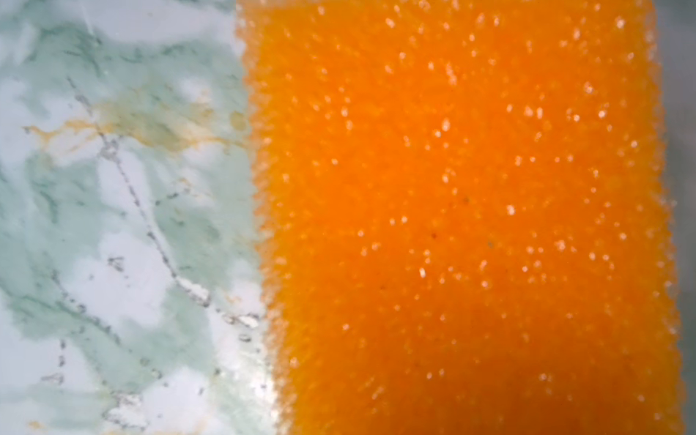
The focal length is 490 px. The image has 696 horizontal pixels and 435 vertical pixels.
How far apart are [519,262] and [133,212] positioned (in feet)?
0.37

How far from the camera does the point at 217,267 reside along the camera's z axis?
0.14 meters

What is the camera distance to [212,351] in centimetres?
14.2

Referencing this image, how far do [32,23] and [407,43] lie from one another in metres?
0.13

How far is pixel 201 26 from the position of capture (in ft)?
0.48

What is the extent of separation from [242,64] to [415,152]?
7.3cm

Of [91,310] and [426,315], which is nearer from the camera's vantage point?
[426,315]

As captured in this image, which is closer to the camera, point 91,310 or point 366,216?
point 366,216

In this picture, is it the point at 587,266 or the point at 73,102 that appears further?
the point at 73,102

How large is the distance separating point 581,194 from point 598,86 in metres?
0.02

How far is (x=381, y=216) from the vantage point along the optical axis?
87 millimetres

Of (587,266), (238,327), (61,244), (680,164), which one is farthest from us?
(61,244)

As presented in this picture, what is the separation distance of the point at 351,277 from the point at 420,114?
2.9 centimetres

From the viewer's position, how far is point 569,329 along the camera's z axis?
0.07 m

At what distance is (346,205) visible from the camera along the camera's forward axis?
8.9 cm

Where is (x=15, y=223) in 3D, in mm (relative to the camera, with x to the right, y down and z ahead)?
(-89, 2, 166)

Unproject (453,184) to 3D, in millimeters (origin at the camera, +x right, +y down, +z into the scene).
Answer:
(19, -5, 82)

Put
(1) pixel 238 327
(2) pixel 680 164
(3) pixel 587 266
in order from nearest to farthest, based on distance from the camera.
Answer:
(3) pixel 587 266 < (2) pixel 680 164 < (1) pixel 238 327

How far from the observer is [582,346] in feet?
0.24

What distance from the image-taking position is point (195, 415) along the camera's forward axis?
0.14 meters

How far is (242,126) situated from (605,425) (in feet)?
0.36

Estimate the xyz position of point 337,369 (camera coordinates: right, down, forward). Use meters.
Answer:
(-0.001, 0.025, 0.088)

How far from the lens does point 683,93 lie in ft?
0.33
